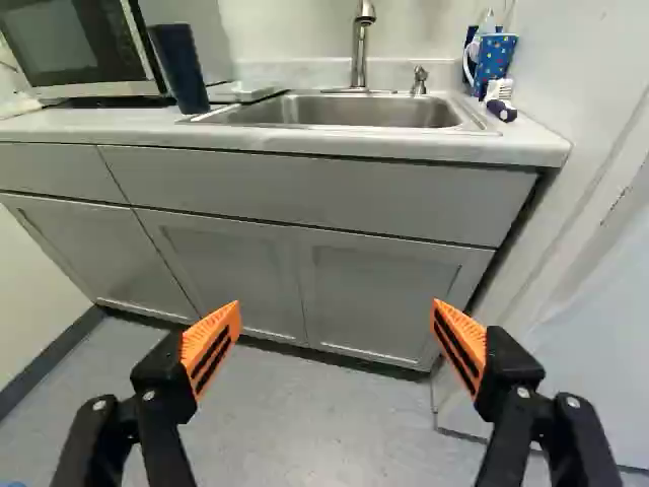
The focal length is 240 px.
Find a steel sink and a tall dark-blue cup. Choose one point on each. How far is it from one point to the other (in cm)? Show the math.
Steel sink: at (335, 112), depth ≈ 81.9 cm
Tall dark-blue cup: at (178, 68), depth ≈ 52.0 cm
Offset across the image ≈ 35.1 cm
Depth offset = 81.9 - 52.0 = 29.9 cm
Straight-line distance = √(offset across the image² + depth offset²) = √(35.1² + 29.9²) = 46.1 cm
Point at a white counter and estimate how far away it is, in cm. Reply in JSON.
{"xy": [91, 125], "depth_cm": 53.1}
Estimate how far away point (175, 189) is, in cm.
57.1
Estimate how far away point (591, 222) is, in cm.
30.8
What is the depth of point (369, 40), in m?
0.810
